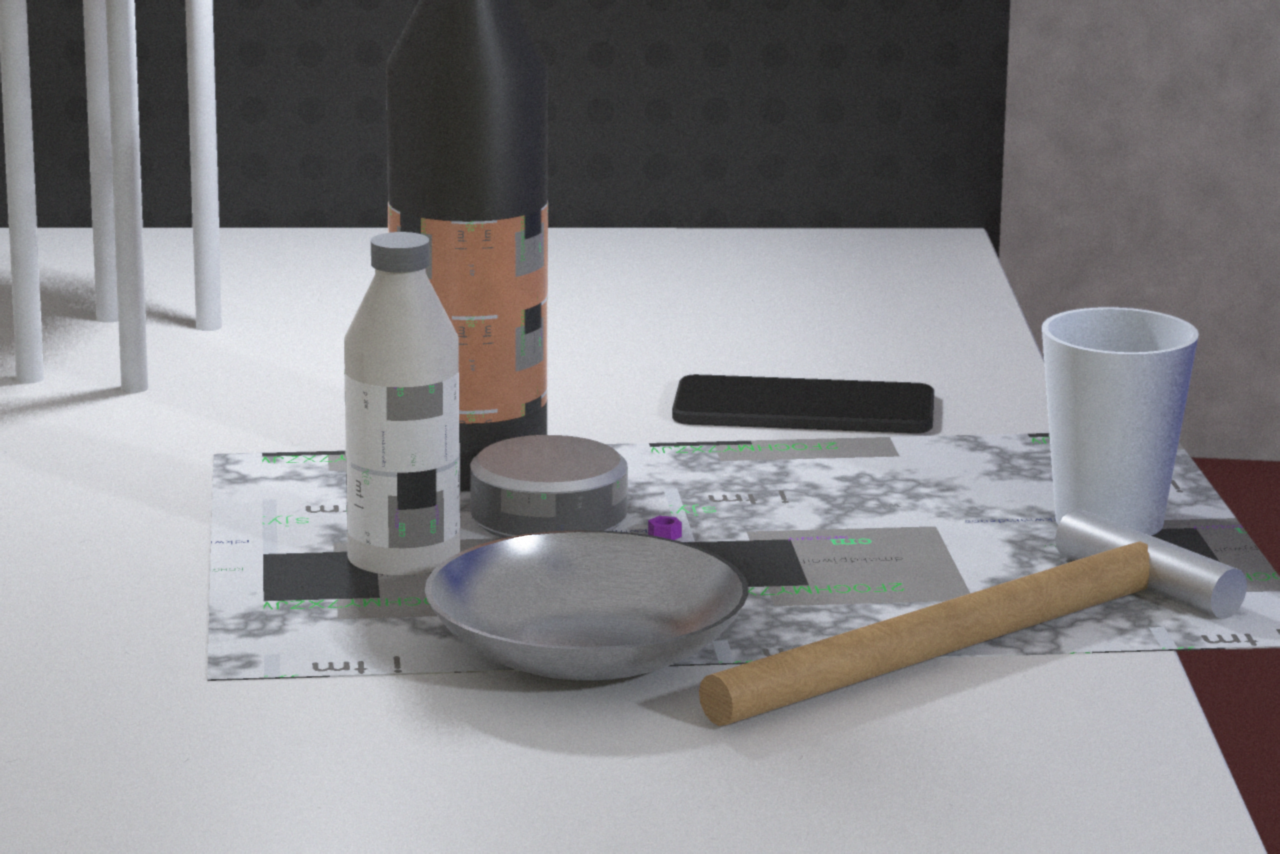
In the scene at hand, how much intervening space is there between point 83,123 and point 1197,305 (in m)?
2.448

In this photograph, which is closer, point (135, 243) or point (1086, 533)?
point (1086, 533)

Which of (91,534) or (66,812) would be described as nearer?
(66,812)

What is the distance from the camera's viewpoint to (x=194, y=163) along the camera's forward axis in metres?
2.222

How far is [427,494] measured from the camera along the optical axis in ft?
6.058

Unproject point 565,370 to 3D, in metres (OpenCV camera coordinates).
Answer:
(-0.046, -0.035, 2.187)

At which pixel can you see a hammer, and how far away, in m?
(982, 616), 1.760 m

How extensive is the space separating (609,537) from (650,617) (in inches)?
2.13

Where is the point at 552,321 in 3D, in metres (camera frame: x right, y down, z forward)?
(-0.056, -0.067, 2.282)

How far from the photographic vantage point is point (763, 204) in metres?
2.488

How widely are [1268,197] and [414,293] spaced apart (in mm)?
2915

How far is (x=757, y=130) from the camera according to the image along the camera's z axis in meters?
2.470

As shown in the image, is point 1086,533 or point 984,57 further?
point 984,57

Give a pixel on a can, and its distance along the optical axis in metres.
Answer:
[548, 486], 1.890 metres

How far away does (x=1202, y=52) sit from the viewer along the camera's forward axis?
452.9 centimetres

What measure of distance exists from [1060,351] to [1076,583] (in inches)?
5.81

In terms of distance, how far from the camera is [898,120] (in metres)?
2.471

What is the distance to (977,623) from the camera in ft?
5.767

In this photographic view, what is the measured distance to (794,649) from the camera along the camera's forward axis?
170.1cm
